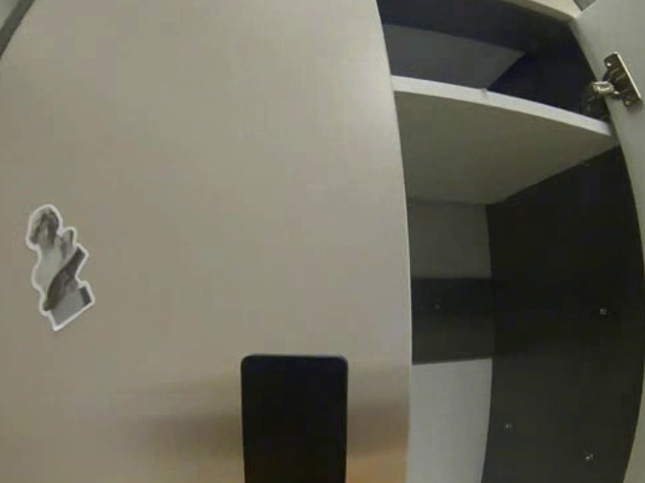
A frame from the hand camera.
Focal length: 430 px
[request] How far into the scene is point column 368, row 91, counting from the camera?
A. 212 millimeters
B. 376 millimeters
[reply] A. 212 millimeters
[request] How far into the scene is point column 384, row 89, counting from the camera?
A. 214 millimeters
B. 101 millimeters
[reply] A. 214 millimeters
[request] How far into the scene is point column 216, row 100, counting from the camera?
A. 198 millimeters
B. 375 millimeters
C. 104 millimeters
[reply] A. 198 millimeters
